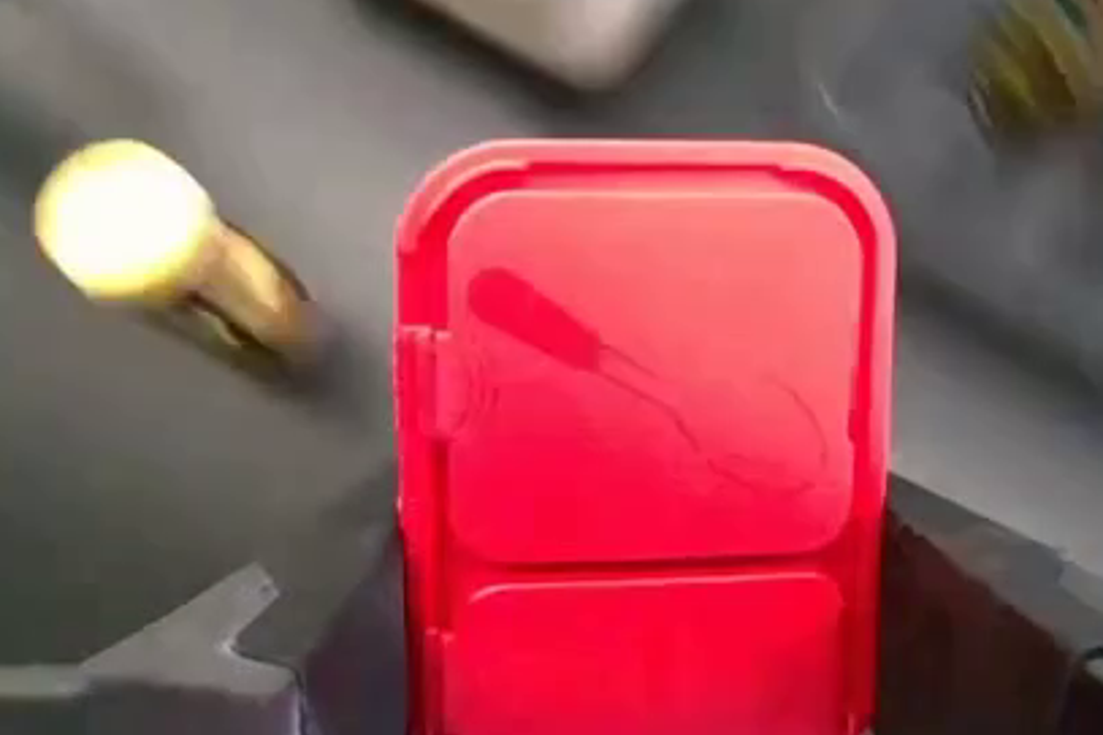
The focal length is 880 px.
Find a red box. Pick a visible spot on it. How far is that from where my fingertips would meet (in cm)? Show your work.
Where the fingertips would meet: pixel (628, 488), depth ≈ 10.9 cm
Red box: pixel (646, 470), depth ≈ 8.6 cm
Forward = object depth - fingertip depth = 8.6 - 10.9 = -2.3 cm
Right of the fingertips ≈ 0.0 cm
Down from the fingertips ≈ -0.6 cm
Straight-line distance = √(forward² + right² + down²) = √((-2.3)² + 0.0² + (-0.6)²) = 2.4 cm
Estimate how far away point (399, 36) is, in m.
0.435
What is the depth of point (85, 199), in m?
0.291
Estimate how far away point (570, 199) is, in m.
0.084
